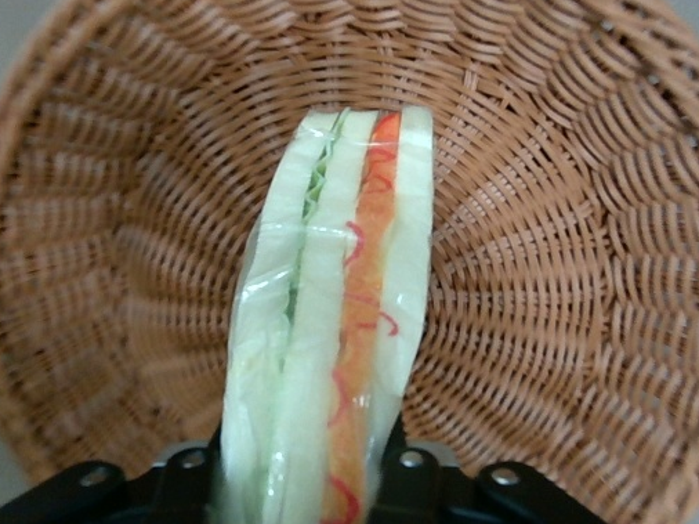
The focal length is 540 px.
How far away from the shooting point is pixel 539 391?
0.787ft

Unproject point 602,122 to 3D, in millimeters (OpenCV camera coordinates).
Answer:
(94, -52, 195)

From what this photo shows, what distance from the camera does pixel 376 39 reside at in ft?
0.684

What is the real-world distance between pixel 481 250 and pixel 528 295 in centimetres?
2.8

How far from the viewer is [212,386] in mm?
251

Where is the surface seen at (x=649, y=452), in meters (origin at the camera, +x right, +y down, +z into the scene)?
(0.118, 0.075, 0.209)

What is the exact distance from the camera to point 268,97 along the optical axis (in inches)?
8.58

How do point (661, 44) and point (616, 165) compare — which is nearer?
point (661, 44)

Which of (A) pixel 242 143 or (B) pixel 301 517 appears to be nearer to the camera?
(B) pixel 301 517

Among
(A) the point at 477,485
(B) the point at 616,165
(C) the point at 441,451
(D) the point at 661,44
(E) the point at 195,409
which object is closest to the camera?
(A) the point at 477,485

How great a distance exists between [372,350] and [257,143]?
0.120 metres

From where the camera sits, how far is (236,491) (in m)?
0.122

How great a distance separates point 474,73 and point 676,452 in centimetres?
16.4

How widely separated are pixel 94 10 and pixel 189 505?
0.156 metres

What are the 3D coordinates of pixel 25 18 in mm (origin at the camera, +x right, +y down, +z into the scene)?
(-142, -107, 233)

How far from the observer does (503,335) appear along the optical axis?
0.776 feet

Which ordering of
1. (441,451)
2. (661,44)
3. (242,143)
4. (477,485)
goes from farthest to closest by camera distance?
(242,143), (661,44), (441,451), (477,485)

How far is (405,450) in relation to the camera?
122 mm

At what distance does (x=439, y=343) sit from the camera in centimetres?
23.8

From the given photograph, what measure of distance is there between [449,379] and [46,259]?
6.99 inches

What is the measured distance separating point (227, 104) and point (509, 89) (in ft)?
0.378

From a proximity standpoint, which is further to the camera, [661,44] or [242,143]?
[242,143]

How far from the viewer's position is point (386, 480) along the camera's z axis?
11.1 cm
